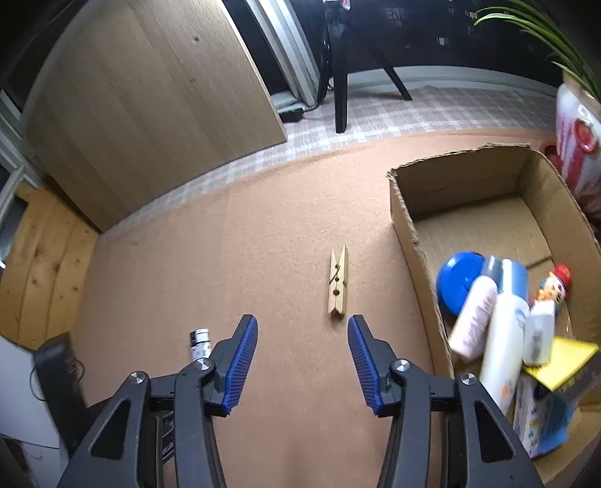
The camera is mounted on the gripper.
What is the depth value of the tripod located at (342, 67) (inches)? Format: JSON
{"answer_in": 8}

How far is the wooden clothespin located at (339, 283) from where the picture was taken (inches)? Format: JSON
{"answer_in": 7}

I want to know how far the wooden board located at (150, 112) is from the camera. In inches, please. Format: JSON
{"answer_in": 10}

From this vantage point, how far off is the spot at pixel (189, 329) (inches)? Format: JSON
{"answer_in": 9}

